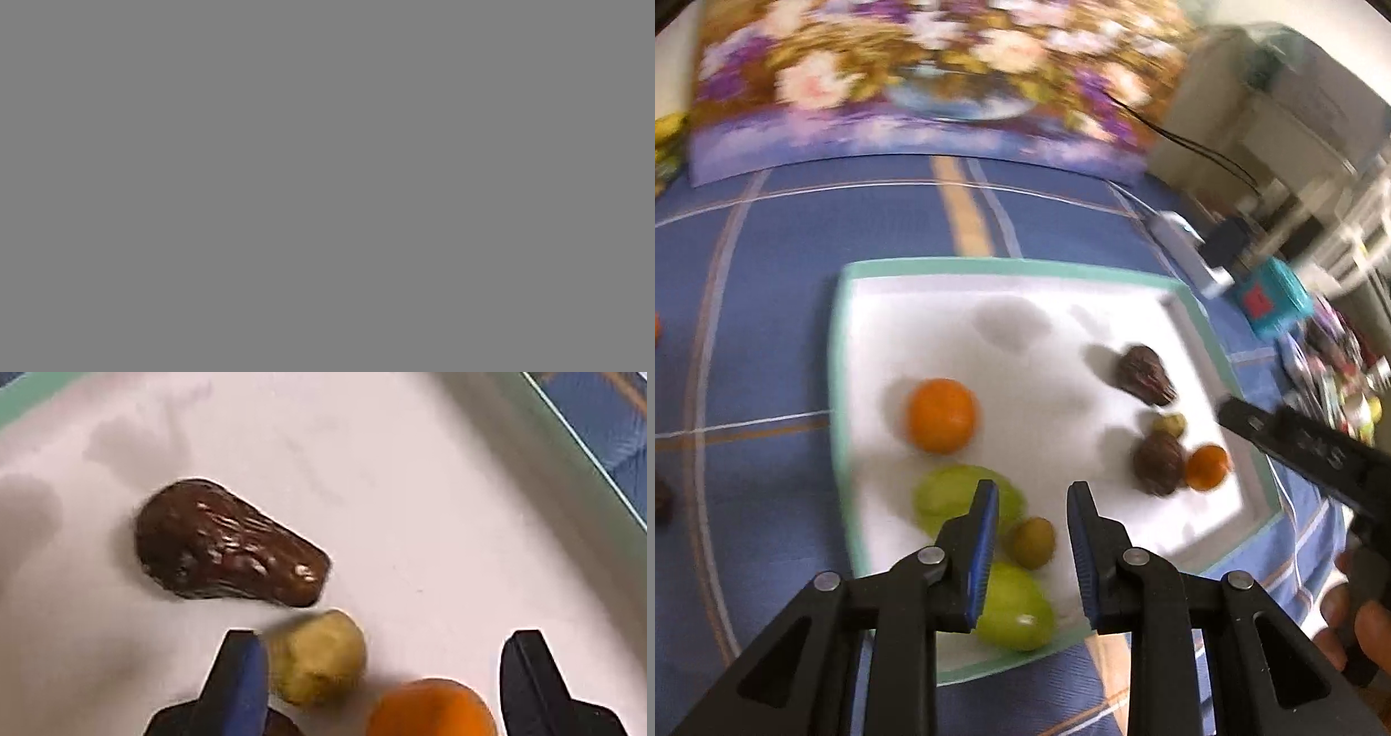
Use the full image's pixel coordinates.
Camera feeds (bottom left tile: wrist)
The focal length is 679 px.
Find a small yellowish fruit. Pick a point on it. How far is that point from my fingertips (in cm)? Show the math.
Where the fingertips would meet: at (383, 661), depth ≈ 12.9 cm
Small yellowish fruit: at (316, 657), depth ≈ 16.3 cm
Ahead = object depth - fingertip depth = 16.3 - 12.9 = 3.4 cm
Right of the fingertips ≈ -1.6 cm
Down from the fingertips ≈ 0.8 cm
Distance = sqrt(ahead^2 + right^2 + down^2) = sqrt(3.4^2 + (-1.6)^2 + 0.8^2) = 3.8 cm
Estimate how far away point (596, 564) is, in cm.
18.3
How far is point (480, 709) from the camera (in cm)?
14.7
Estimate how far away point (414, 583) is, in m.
0.19
